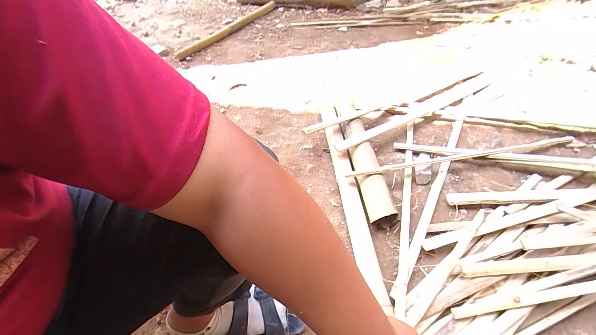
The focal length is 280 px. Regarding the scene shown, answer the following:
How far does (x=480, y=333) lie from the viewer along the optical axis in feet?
1.688

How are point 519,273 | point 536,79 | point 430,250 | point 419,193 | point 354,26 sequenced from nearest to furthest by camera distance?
1. point 519,273
2. point 430,250
3. point 419,193
4. point 536,79
5. point 354,26

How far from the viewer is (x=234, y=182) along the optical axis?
0.684 ft

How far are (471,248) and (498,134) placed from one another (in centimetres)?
50.6

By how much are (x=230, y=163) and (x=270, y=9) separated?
2064 mm

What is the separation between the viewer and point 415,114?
3.022ft

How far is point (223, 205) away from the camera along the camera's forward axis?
0.217 metres

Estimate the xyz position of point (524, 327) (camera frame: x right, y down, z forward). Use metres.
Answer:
(0.440, 0.311, 0.537)

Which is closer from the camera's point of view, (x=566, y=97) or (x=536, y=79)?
(x=566, y=97)

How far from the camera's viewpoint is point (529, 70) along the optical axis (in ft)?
3.885

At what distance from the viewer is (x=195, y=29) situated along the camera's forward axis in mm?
1874

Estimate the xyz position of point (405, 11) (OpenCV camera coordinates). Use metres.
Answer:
(0.715, -1.039, 1.832)

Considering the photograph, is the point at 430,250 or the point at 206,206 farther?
the point at 430,250

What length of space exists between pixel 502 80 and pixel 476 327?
1.069m

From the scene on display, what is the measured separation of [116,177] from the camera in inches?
6.89

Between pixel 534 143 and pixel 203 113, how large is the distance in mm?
1077

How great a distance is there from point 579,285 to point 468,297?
210mm

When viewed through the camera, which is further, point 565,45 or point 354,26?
point 354,26

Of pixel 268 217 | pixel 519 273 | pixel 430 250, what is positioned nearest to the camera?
pixel 268 217

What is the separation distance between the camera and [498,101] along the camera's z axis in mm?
1071

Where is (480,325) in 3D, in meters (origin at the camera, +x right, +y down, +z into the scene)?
(0.346, 0.299, 0.524)

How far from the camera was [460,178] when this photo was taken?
0.811 meters

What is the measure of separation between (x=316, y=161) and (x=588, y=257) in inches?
26.13
